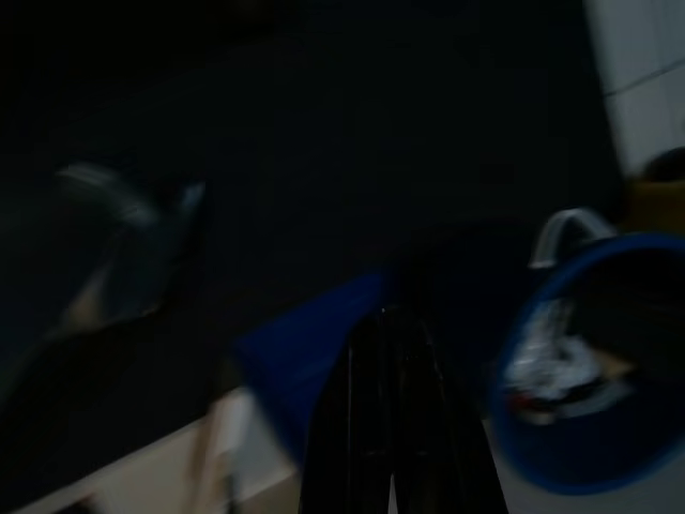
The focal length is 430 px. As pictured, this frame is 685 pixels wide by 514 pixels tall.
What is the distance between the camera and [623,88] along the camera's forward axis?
28.67 inches

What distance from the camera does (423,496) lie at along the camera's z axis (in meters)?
0.063

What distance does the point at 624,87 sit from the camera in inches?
28.70
